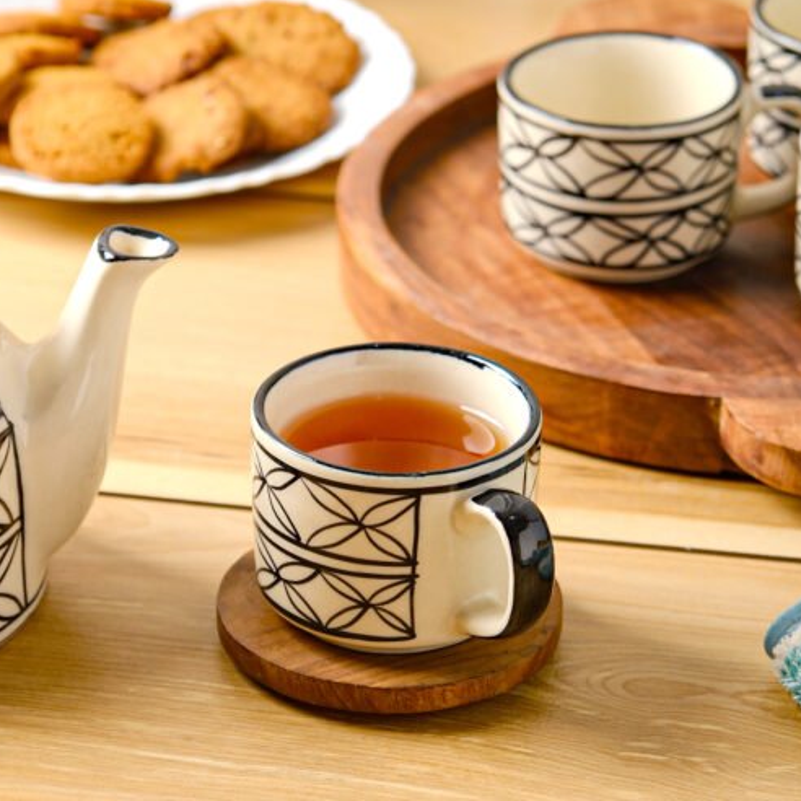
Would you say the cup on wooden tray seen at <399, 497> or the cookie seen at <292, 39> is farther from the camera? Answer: The cookie.
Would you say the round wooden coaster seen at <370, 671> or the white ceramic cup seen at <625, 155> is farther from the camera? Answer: The white ceramic cup.
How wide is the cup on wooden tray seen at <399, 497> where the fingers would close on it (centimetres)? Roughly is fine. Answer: 9 cm.
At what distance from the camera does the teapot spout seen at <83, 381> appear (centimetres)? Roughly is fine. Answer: 71 cm.
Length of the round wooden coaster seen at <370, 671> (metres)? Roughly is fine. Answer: 0.09 m.
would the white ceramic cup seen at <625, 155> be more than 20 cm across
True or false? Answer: False.
